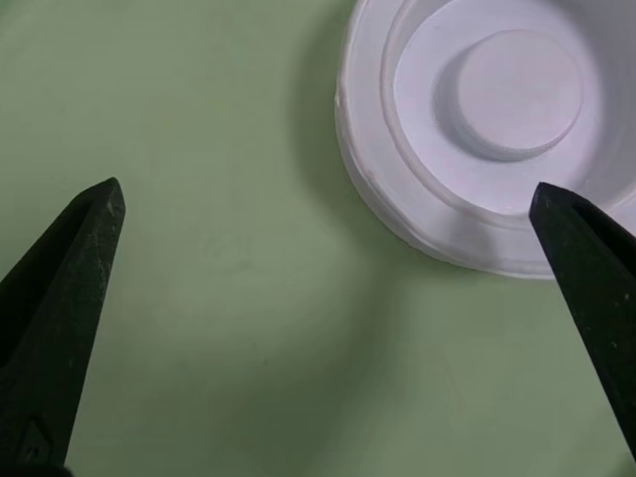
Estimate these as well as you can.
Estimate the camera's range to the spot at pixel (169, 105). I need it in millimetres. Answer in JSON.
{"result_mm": 188}

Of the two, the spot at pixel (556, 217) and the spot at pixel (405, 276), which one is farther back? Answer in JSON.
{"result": "spot at pixel (405, 276)"}

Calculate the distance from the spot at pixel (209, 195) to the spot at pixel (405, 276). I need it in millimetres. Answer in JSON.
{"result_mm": 71}

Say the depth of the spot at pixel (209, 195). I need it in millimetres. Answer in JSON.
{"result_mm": 186}

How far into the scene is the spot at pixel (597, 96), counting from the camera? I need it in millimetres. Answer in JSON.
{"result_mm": 162}

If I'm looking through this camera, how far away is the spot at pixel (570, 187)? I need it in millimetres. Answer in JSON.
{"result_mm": 161}

